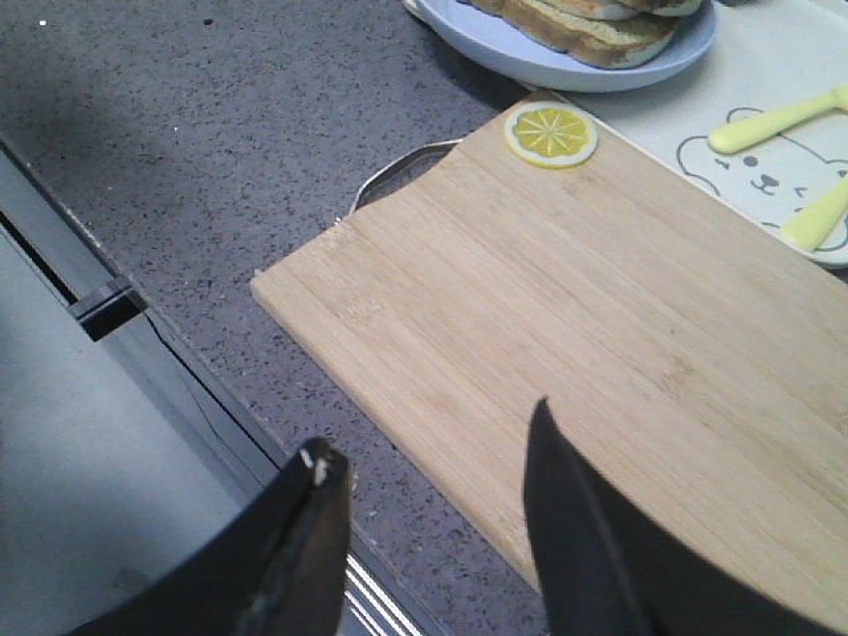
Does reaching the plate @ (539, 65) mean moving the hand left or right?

right

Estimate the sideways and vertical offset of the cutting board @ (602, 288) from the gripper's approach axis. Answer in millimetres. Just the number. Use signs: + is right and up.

(93, -45)

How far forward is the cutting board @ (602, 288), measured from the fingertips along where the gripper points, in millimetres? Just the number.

235

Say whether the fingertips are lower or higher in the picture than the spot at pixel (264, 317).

lower

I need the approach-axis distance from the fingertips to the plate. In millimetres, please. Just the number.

329

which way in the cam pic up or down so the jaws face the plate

up

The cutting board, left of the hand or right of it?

right

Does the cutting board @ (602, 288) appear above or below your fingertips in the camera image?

above

